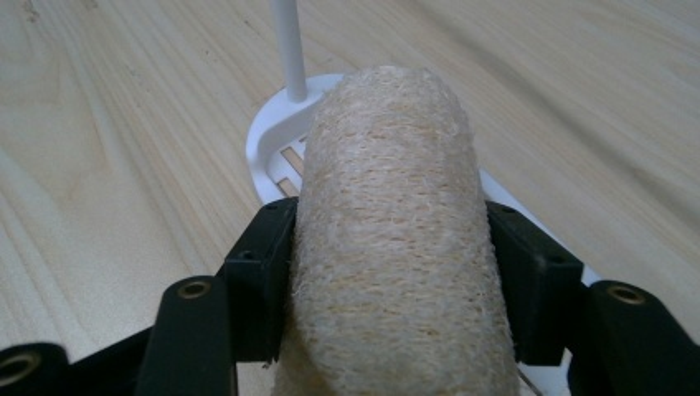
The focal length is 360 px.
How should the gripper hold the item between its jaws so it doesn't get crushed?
Grip it by its sides with light, even pressure, since the fibrous material may squash.
Estimate depth: the surface at (624, 131). I need it in centimetres. Answer in JSON.
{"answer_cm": 15.5}
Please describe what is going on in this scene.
A black gripper has its jaws on either side of a beige, fibrous loofah roll. Behind and beneath it is a white rack with slots and an upright post. Everything is above a pale surface with a wood grain pattern.
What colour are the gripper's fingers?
Black
Camera-to-white slotted tray at pixel (274, 152) range in centimetres? Answer in JSON.
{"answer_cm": 13.7}
Does the surface at (281, 32) lie beyond 30 cm of the camera? Answer in JSON.
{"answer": false}
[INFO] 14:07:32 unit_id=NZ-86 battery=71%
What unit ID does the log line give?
NZ-86
